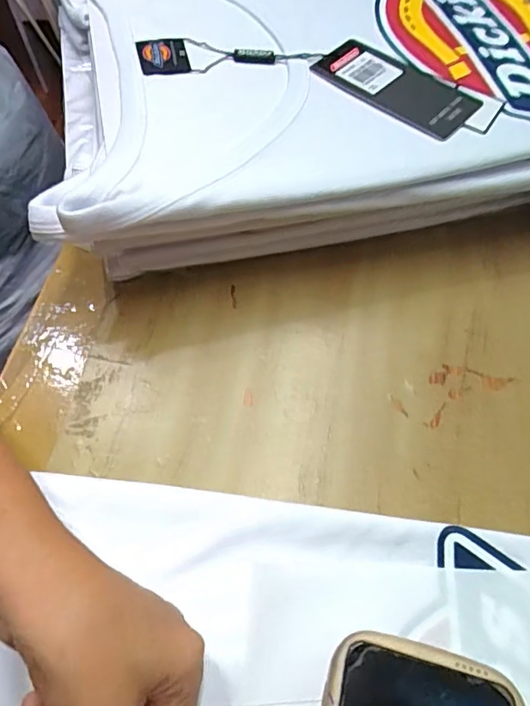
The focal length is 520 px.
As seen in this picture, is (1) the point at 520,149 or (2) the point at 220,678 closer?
(2) the point at 220,678

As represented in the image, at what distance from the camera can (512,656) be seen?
231 mm

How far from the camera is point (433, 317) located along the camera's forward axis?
0.340 meters

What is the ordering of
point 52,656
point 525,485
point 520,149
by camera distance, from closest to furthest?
point 52,656 < point 525,485 < point 520,149

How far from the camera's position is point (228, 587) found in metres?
0.244

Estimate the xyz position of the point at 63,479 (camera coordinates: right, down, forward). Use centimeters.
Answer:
(-10.5, 6.6, 26.8)

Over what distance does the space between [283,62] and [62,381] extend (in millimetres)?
261

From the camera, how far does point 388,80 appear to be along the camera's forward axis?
1.152 feet

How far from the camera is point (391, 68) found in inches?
13.94

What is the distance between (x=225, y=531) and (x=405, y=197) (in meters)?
0.220

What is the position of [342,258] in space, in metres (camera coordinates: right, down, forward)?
(0.055, -0.067, 0.364)

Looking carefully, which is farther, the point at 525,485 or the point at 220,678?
the point at 525,485

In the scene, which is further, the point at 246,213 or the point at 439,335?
the point at 439,335

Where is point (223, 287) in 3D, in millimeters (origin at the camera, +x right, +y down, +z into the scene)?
(-28, -45, 349)

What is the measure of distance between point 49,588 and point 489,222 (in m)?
0.362

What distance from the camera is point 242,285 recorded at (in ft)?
1.154

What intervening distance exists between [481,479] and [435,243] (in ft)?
0.564

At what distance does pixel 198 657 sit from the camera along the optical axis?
206 millimetres

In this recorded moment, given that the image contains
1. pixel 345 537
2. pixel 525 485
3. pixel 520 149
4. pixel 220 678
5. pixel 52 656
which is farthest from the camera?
pixel 520 149

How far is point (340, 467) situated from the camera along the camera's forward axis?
0.290 m

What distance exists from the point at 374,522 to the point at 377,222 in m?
0.201

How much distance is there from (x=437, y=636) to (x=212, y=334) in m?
0.204

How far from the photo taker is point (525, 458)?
0.960 ft
